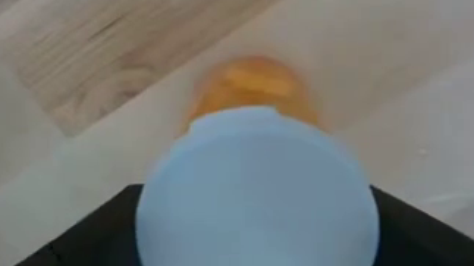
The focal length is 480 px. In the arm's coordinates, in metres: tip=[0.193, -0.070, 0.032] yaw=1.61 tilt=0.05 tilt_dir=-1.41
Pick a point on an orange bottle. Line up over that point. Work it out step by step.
Orange bottle: pixel (254, 207)
Going straight down, the gripper lands at: (242, 206)
Error right in the image ~ 0.001 m
Error up in the image ~ 0.014 m
Image right, in the arm's axes = (cos(yaw), sin(yaw)) = (cos(1.61), sin(1.61)) = (-0.039, 0.999)
Image up, in the arm's axes = (-sin(yaw), cos(yaw)) = (-0.999, -0.039)
Move = error right * image right + error up * image up = 0.001 * (-0.039, 0.999) + 0.014 * (-0.999, -0.039) = (-0.014, 0.000) m
Goal = tip + move = (0.193, -0.070) + (-0.014, 0.000) = (0.179, -0.070) m
Distance to move = sqrt((-0.014)**2 + 0.000**2) = 0.014 m
Lined up already (within 0.02 m)? 0.014 < 0.02, so yes
